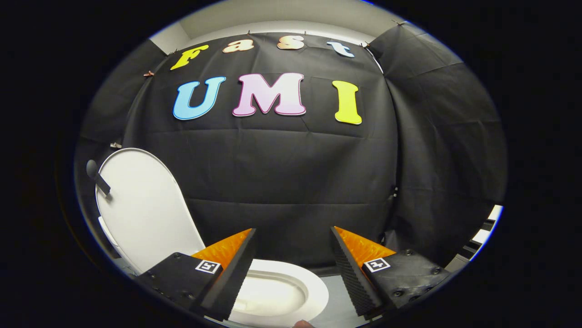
How far from the camera would you say the surface at (x=383, y=153) is?
about 75.5 cm
Estimate depth: the surface at (x=383, y=89).
about 74.2 cm
How far away from the viewer does the surface at (x=308, y=64) sit?
about 70.1 cm
From this vantage point, how far off is the surface at (x=333, y=182)?
about 70.9 cm
How much is the distance from the surface at (x=210, y=219) to the surface at (x=209, y=78)?
about 91.8 cm
What distance is the surface at (x=210, y=219) from the camera at?
about 61.2 cm
If I'm looking through this camera, how far away is the surface at (x=209, y=78)?
about 62.2 cm
What depth does the camera see the surface at (x=340, y=113) at?
about 72.4 cm
